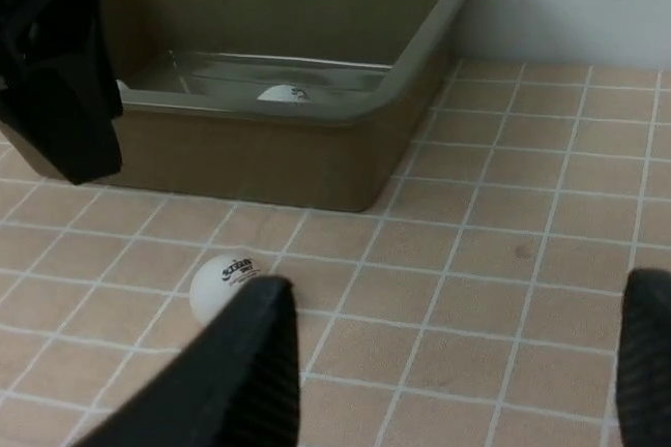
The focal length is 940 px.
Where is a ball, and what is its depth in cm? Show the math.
Location: (227, 270)
Edges: (190, 307), (246, 255)
Span in pixels = √((246 - 190)² + (307 - 255)²) = 76 px
True span ≈ 3.7 cm
Depth = focal length · true span / span in pixels = 940 · 3.7 / 76 = 45.8 cm
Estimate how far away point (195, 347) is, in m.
0.10
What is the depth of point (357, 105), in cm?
49.5
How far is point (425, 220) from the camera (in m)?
0.55
